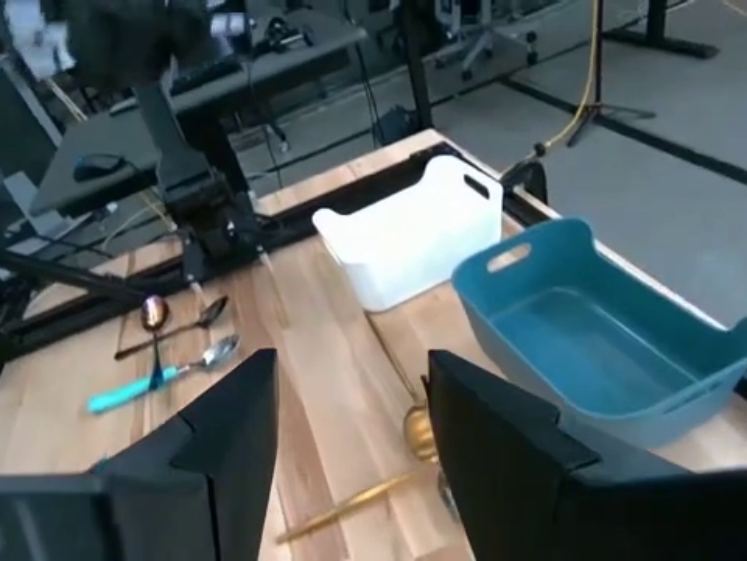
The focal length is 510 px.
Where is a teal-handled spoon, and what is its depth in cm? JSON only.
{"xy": [220, 351], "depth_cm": 60.0}
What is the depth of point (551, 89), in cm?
274.6
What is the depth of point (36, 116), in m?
1.859
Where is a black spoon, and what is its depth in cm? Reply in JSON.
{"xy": [210, 314], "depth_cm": 66.7}
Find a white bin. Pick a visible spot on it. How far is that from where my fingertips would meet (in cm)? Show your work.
Where the fingertips would meet: at (360, 365), depth ≈ 10.9 cm
White bin: at (400, 243), depth ≈ 52.8 cm
Forward = object depth - fingertip depth = 52.8 - 10.9 = 41.9 cm
Right of the fingertips ≈ 8.2 cm
Down from the fingertips ≈ -5.6 cm
Total distance = √(forward² + right² + down²) = √(41.9² + 8.2² + (-5.6)²) = 43.1 cm
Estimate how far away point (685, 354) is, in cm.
39.9
